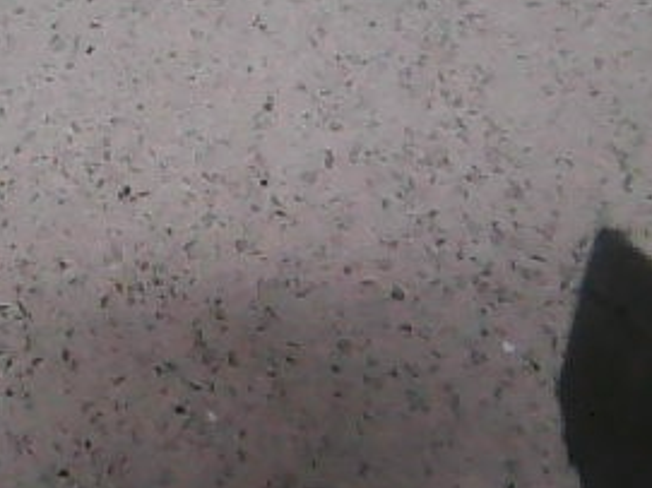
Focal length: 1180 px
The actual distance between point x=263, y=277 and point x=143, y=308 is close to 2.9 cm.
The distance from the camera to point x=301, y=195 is 28.4 cm.
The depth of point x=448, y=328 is 27.7 cm.
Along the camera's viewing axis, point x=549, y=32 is 29.7 cm out.
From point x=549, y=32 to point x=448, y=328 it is 7.9 cm.
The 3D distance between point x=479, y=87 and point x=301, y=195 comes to 5.2 cm.
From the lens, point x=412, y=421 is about 27.2 cm away.
